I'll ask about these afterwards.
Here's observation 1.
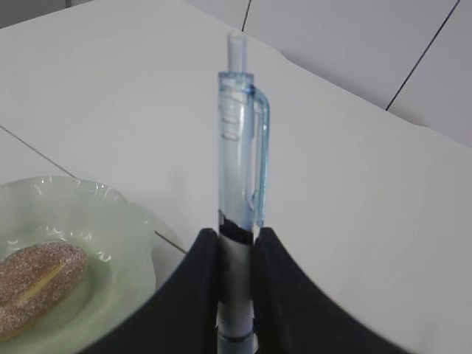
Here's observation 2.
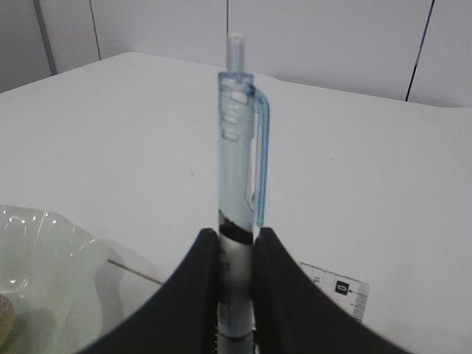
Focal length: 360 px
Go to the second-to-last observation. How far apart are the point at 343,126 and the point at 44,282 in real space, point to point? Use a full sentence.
The estimated distance from the point at 44,282 to the point at 343,126 is 23.2 in.
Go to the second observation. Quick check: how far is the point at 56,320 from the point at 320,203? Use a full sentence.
As the crow flies, the point at 56,320 to the point at 320,203 is 11.1 in.
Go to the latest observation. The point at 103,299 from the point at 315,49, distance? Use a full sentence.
A straight line from the point at 103,299 to the point at 315,49 would be 24.7 in long.
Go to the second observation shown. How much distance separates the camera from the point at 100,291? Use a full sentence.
From the look of it, the point at 100,291 is 12.3 in from the camera.
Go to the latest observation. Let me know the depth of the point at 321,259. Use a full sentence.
The z-distance from the camera to the point at 321,259 is 13.6 in.
